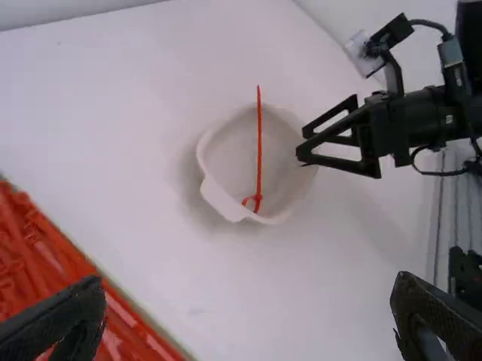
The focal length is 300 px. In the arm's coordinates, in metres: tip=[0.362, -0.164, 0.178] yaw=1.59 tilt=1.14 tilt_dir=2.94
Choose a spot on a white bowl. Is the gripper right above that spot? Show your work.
White bowl: at (227, 152)
Going straight down, the gripper lands at: (143, 353)
Offset right in the picture ≈ 0.065 m
Offset up in the picture ≈ 0.249 m
Picture right, in the arm's axes = (cos(yaw), sin(yaw)) = (cos(1.59), sin(1.59)) = (-0.019, 1.000)
Picture up, in the arm's axes = (-sin(yaw), cos(yaw)) = (-1.000, -0.019)
Move = offset right × picture right + offset up × picture up = 0.065 × (-0.019, 1.000) + 0.249 × (-1.000, -0.019) = (-0.250, 0.060) m
Target = tip + move = (0.362, -0.164) + (-0.250, 0.060) = (0.112, -0.104) m
Length of the move = √((-0.250)² + 0.060²) = 0.257 m
Lined up (within 0.02 m)? 0.257 ≥ 0.02, so no
